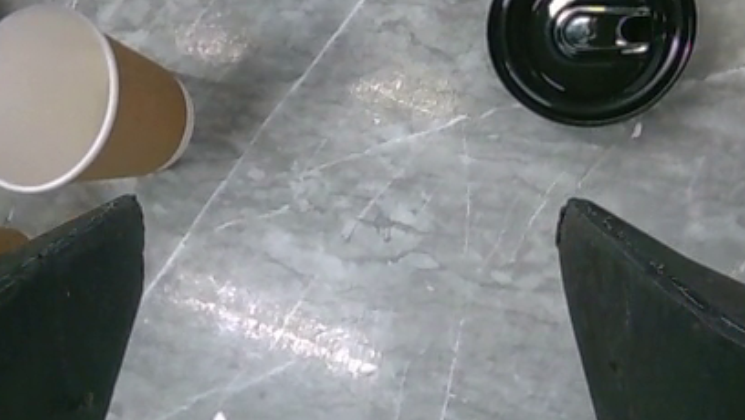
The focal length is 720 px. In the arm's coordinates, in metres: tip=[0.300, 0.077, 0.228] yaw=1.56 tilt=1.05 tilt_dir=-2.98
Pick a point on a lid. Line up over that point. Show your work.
Lid: at (592, 22)
Spot straight below the gripper: (501, 223)
Error right in the picture ≈ 0.048 m
Error up in the picture ≈ 0.092 m
Picture right, in the arm's axes = (cos(yaw), sin(yaw)) = (cos(1.56), sin(1.56)) = (0.011, 1.000)
Picture up, in the arm's axes = (-sin(yaw), cos(yaw)) = (-1.000, 0.011)
Move = error right * picture right + error up * picture up = 0.048 * (0.011, 1.000) + 0.092 * (-1.000, 0.011) = (-0.091, 0.049) m
New position = tip + move = (0.300, 0.077) + (-0.091, 0.049) = (0.209, 0.126) m
Length of the move = sqrt((-0.091)^2 + 0.049^2) = 0.103 m
Already lined up (within 0.02 m)? 0.103 >= 0.02, so no
